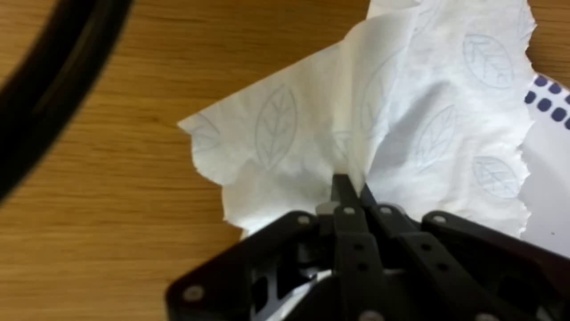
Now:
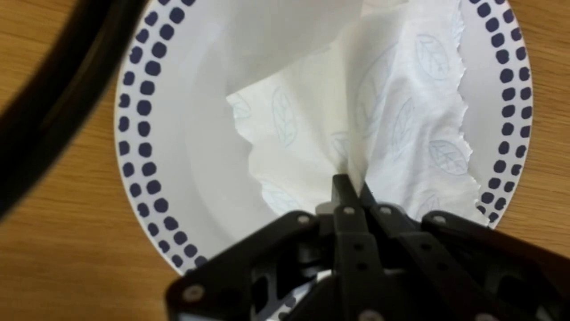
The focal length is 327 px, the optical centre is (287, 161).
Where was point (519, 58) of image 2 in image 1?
out of view
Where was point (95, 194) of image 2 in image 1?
out of view
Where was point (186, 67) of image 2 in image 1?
hidden
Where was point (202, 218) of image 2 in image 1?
out of view
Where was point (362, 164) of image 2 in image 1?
moved
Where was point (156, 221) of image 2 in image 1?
out of view
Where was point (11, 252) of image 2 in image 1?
out of view
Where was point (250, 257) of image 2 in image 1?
on the gripper
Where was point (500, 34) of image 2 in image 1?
out of view
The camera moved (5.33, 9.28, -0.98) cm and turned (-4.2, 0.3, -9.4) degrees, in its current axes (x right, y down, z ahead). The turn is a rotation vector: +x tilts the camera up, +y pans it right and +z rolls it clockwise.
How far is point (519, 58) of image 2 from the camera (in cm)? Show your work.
Same point in image 1: out of view, so can't triangulate
Depth by eye ≈ 21.3 cm
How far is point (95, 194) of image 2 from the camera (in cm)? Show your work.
Same point in image 1: out of view, so can't triangulate
Depth by eye ≈ 20.5 cm
